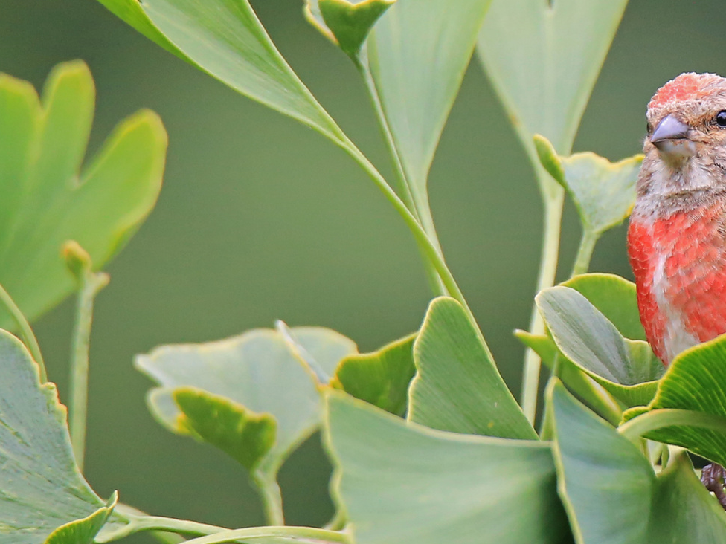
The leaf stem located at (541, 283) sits 28.7 centimeters from the camera.
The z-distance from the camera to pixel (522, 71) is 32.9 centimeters.
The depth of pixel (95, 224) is 32.8 centimeters.
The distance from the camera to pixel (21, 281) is 31.7 centimeters.
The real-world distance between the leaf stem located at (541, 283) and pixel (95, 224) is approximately 10.1 centimeters.
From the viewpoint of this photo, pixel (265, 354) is 33.0 centimeters away.
